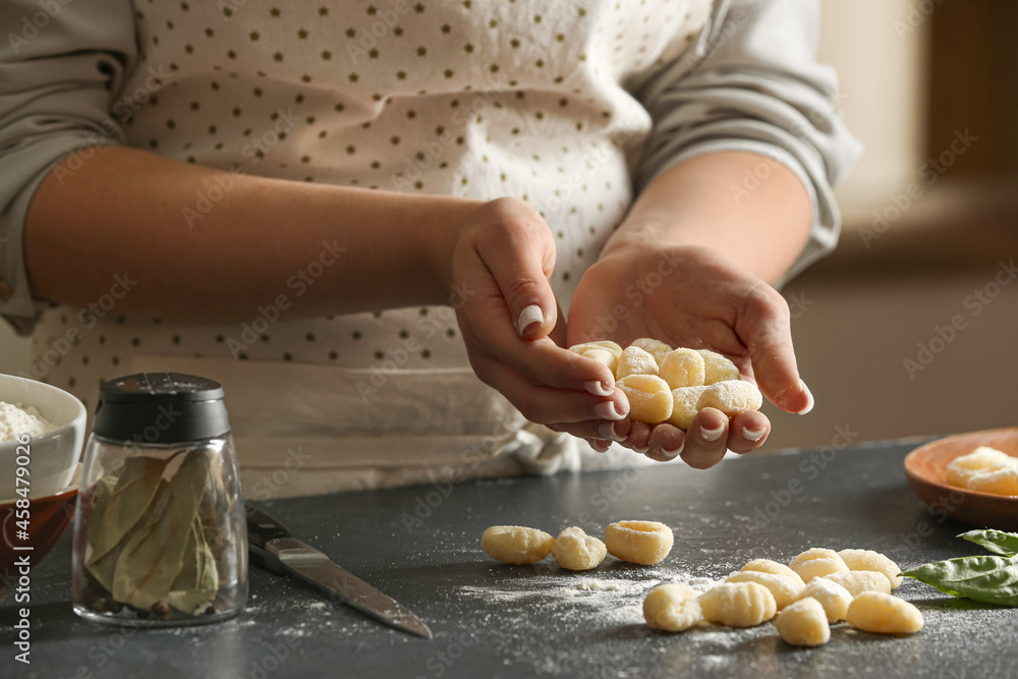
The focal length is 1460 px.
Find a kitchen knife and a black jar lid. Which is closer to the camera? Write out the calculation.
Kitchen knife: at (323, 572), depth ≈ 65.2 cm
Black jar lid: at (160, 409), depth ≈ 58.4 cm
Depths: 58.4 < 65.2
Closer to the camera: black jar lid
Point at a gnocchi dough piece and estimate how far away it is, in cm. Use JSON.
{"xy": [884, 614], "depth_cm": 60.2}
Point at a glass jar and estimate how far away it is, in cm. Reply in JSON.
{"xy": [161, 507], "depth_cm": 59.4}
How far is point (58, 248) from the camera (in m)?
0.814
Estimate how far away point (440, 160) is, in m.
0.882
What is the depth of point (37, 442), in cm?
59.7
